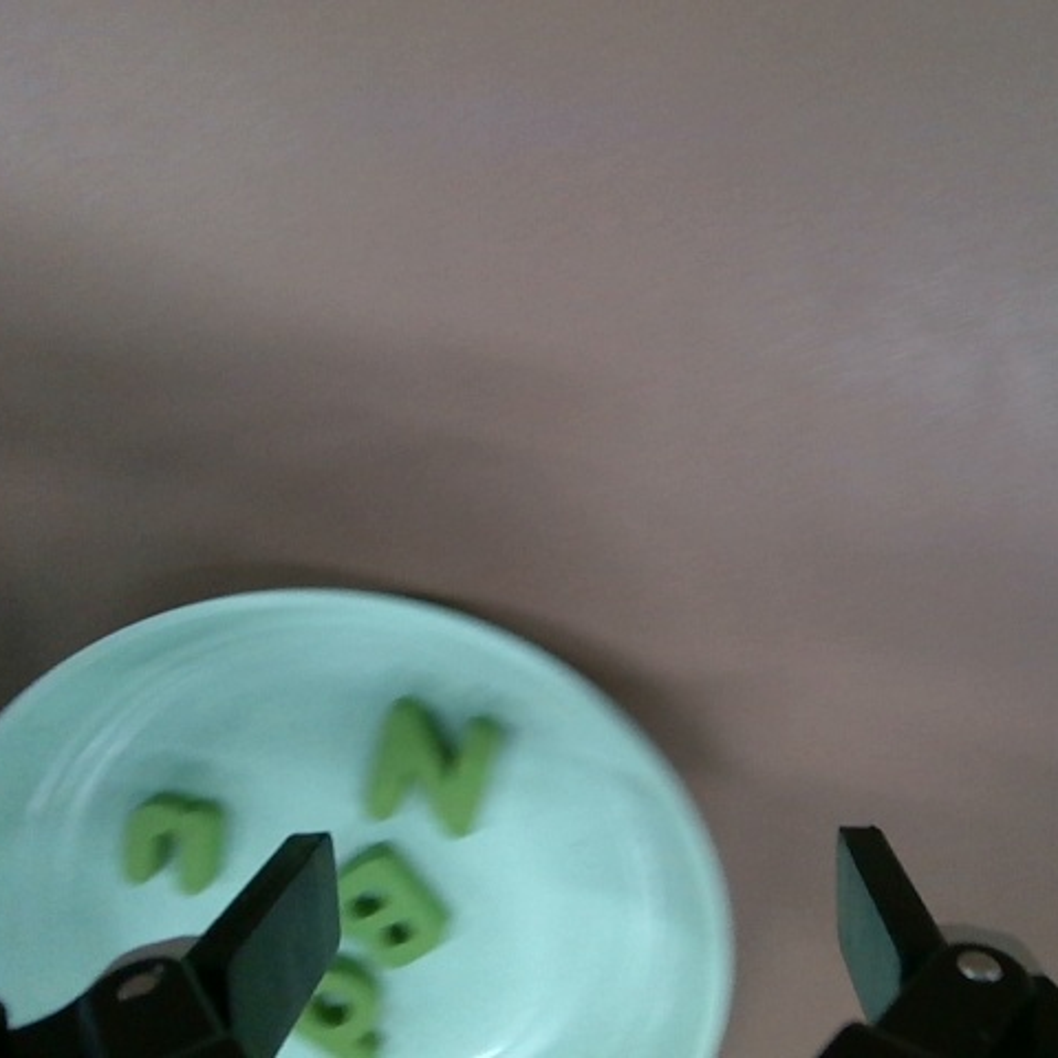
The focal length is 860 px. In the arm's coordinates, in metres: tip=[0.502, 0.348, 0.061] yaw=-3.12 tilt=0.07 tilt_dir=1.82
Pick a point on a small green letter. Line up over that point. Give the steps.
Small green letter: at (391, 913)
Spot straight below the gripper: (596, 725)
Error right in the picture: about -0.055 m
Error up in the picture: about -0.050 m
Picture right, in the arm's axes = (cos(yaw), sin(yaw)) = (cos(-3.12), sin(-3.12)) = (-1.000, -0.022)
Picture up, in the arm's axes = (-sin(yaw), cos(yaw)) = (0.022, -1.000)
Move = error right * picture right + error up * picture up = -0.055 * (-1.000, -0.022) + (-0.050) * (0.022, -1.000) = (0.054, 0.051) m
New position = tip + move = (0.502, 0.348) + (0.054, 0.051) = (0.556, 0.399) m
Length of the move = sqrt(0.054^2 + 0.051^2) = 0.074 m
Lined up before the move (within 0.02 m)? 0.074 >= 0.02, so no
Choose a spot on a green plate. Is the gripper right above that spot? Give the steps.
Green plate: at (587, 937)
Spot straight below the gripper: (596, 725)
Error right in the picture: about -0.004 m
Error up in the picture: about -0.065 m
Picture right, in the arm's axes = (cos(yaw), sin(yaw)) = (cos(-3.12), sin(-3.12)) = (-1.000, -0.022)
Picture up, in the arm's axes = (-sin(yaw), cos(yaw)) = (0.022, -1.000)
Move = error right * picture right + error up * picture up = -0.004 * (-1.000, -0.022) + (-0.065) * (0.022, -1.000) = (0.003, 0.065) m
New position = tip + move = (0.502, 0.348) + (0.003, 0.065) = (0.505, 0.413) m
Length of the move = sqrt(0.003^2 + 0.065^2) = 0.065 m
Lined up (within 0.02 m)? 0.065 >= 0.02, so no
